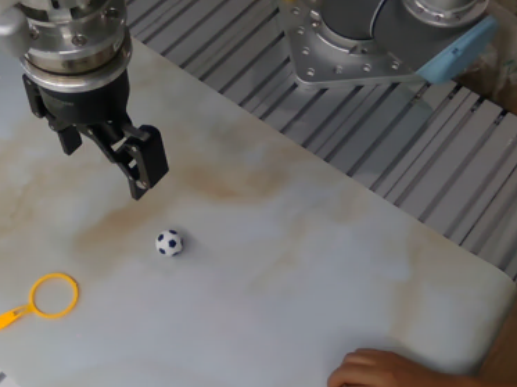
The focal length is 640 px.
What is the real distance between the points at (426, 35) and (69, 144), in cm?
50.1
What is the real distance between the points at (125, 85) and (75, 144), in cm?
14.6
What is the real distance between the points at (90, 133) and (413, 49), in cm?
52.5
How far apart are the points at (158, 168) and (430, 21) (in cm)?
46.2
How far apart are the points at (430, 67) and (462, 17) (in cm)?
8.0
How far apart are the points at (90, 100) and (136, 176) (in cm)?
9.8
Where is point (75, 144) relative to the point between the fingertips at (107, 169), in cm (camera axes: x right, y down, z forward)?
-3.5, -2.7, 1.0
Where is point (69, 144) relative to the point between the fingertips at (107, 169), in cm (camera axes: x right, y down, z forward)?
-3.8, -2.5, 0.2
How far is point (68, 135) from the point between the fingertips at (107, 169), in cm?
5.1
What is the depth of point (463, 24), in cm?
82.4
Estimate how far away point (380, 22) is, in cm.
90.9
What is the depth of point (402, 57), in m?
0.917
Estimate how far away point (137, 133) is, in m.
0.542
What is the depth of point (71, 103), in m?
0.509
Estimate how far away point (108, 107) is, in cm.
52.7
